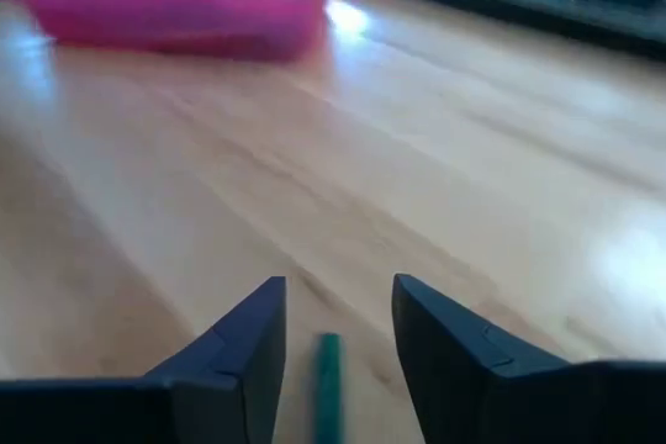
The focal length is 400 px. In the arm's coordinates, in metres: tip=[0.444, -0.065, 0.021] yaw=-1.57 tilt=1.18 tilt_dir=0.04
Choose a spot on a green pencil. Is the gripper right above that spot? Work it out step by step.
Green pencil: pixel (329, 423)
Where the gripper would land: (339, 346)
Gap right in the image ≈ -0.004 m
Gap up in the image ≈ -0.023 m
Image right, in the arm's axes = (cos(yaw), sin(yaw)) = (cos(-1.57), sin(-1.57)) = (0.001, -1.000)
Image up, in the arm's axes = (-sin(yaw), cos(yaw)) = (1.000, 0.001)
Move = gap right × image right + gap up × image up = -0.004 × (0.001, -1.000) + (-0.023) × (1.000, 0.001) = (-0.023, 0.004) m
New position = tip + move = (0.444, -0.065) + (-0.023, 0.004) = (0.421, -0.061) m
Length of the move = √((-0.023)² + 0.004²) = 0.023 m
Lined up (within 0.02 m)? 0.023 ≥ 0.02, so no
